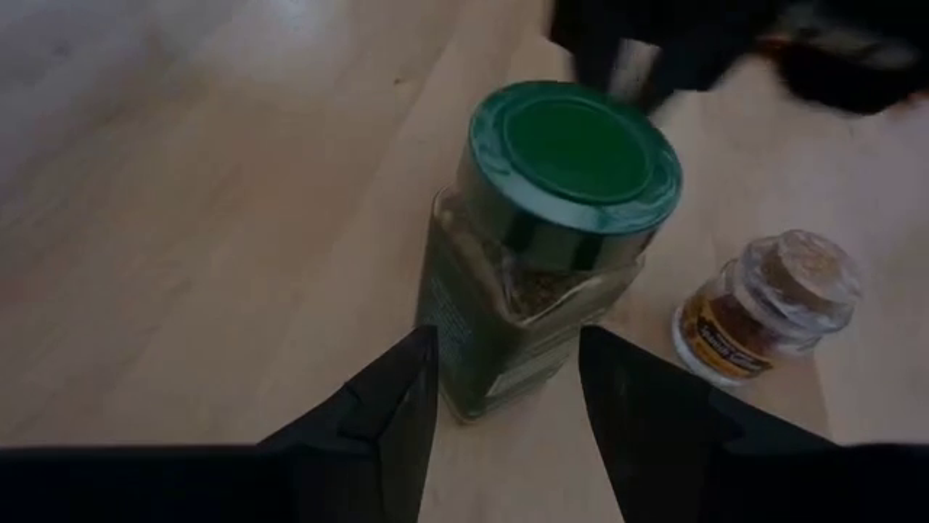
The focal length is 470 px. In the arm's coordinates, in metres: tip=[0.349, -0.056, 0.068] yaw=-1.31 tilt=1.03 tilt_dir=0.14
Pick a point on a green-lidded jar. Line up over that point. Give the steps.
Green-lidded jar: at (549, 215)
Going straight down, the gripper lands at: (511, 348)
Error right in the image: about -0.004 m
Error up in the image: about 0.004 m
Image right, in the arm's axes = (cos(yaw), sin(yaw)) = (cos(-1.31), sin(-1.31)) = (0.258, -0.966)
Image up, in the arm's axes = (-sin(yaw), cos(yaw)) = (0.966, 0.258)
Move = error right * image right + error up * image up = -0.004 * (0.258, -0.966) + 0.004 * (0.966, 0.258) = (0.003, 0.005) m
Target = tip + move = (0.349, -0.056) + (0.003, 0.005) = (0.352, -0.051) m
Distance to move = sqrt(0.003^2 + 0.005^2) = 0.006 m
Lined up to begin with (within 0.02 m)? 0.006 < 0.02, so yes
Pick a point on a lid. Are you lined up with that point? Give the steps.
Lid: at (575, 157)
Going straight down, the gripper lands at: (511, 348)
Error right in the image: about 0.002 m
Error up in the image: about 0.018 m
Image right, in the arm's axes = (cos(yaw), sin(yaw)) = (cos(-1.31), sin(-1.31)) = (0.258, -0.966)
Image up, in the arm's axes = (-sin(yaw), cos(yaw)) = (0.966, 0.258)
Move = error right * image right + error up * image up = 0.002 * (0.258, -0.966) + 0.018 * (0.966, 0.258) = (0.018, 0.003) m
Target = tip + move = (0.349, -0.056) + (0.018, 0.003) = (0.367, -0.053) m
Distance to move = sqrt(0.018^2 + 0.003^2) = 0.018 m
Lined up (within 0.02 m)? 0.018 < 0.02, so yes
